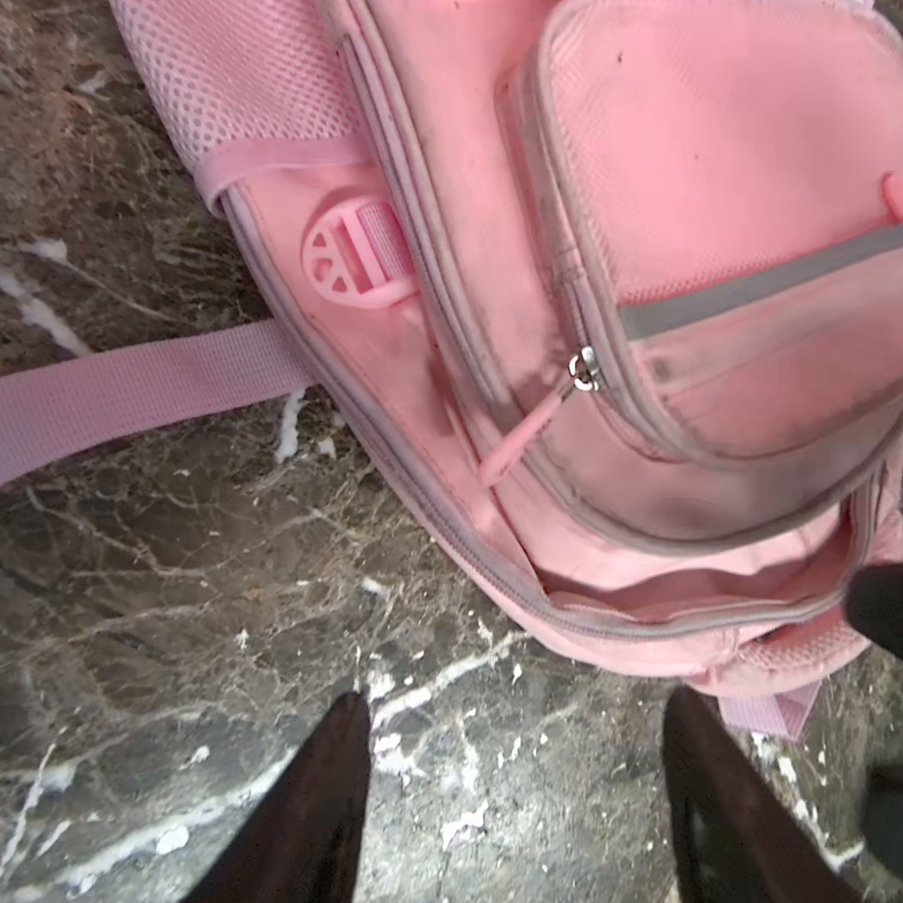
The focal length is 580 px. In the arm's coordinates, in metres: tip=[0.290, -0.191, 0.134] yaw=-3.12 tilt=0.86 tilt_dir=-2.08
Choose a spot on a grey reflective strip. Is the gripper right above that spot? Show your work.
Grey reflective strip: pixel (662, 316)
Where the gripper would land: (324, 634)
Gap right in the picture ≈ 0.064 m
Gap up in the picture ≈ 0.085 m
Picture right, in the arm's axes = (cos(yaw), sin(yaw)) = (cos(-3.12), sin(-3.12)) = (-1.000, -0.022)
Picture up, in the arm's axes = (-sin(yaw), cos(yaw)) = (0.022, -1.000)
Move = gap right * picture right + gap up * picture up = 0.064 * (-1.000, -0.022) + 0.085 * (0.022, -1.000) = (-0.062, -0.086) m
Goal = tip + move = (0.290, -0.191) + (-0.062, -0.086) = (0.228, -0.277) m
Distance to move = sqrt((-0.062)^2 + (-0.086)^2) = 0.106 m
Lined up (within 0.02 m)? 0.106 >= 0.02, so no
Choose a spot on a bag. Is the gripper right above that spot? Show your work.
Bag: pixel (554, 138)
Where the gripper would land: (324, 634)
Gap right in the picture ≈ 0.029 m
Gap up in the picture ≈ 0.126 m
Picture right, in the arm's axes = (cos(yaw), sin(yaw)) = (cos(-3.12), sin(-3.12)) = (-1.000, -0.022)
Picture up, in the arm's axes = (-sin(yaw), cos(yaw)) = (0.022, -1.000)
Move = gap right * picture right + gap up * picture up = 0.029 * (-1.000, -0.022) + 0.126 * (0.022, -1.000) = (-0.026, -0.127) m
Goal = tip + move = (0.290, -0.191) + (-0.026, -0.127) = (0.264, -0.318) m
Distance to move = sqrt((-0.026)^2 + (-0.127)^2) = 0.130 m
Lined up (within 0.02 m)? 0.130 >= 0.02, so no
